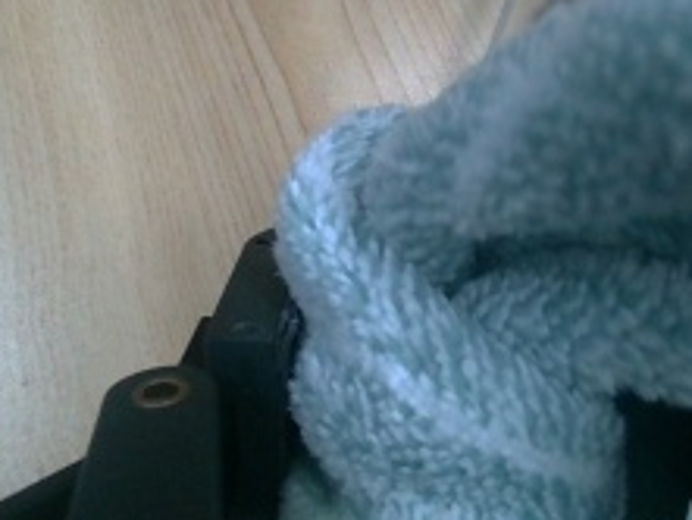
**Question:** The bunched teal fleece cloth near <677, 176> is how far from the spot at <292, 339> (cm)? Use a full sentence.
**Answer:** The estimated distance from the bunched teal fleece cloth near <677, 176> to the spot at <292, 339> is 4.5 centimetres.

